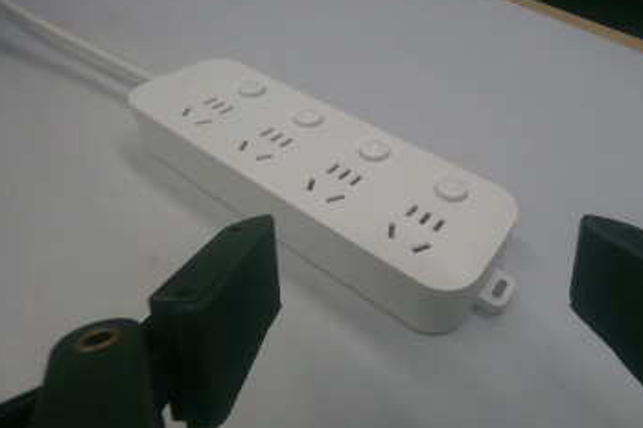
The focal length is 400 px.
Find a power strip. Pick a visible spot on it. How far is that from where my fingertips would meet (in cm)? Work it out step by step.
Where the fingertips would meet: at (412, 235), depth ≈ 11.2 cm
Power strip: at (398, 222), depth ≈ 15.8 cm
Ahead = object depth − fingertip depth = 15.8 − 11.2 = 4.6 cm
Right of the fingertips ≈ -0.2 cm
Down from the fingertips ≈ -0.2 cm
Distance = √(ahead² + right² + down²) = √(4.6² + (-0.2)² + (-0.2)²) = 4.6 cm
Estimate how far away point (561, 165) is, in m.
0.252
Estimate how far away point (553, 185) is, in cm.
23.7
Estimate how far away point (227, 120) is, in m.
0.197
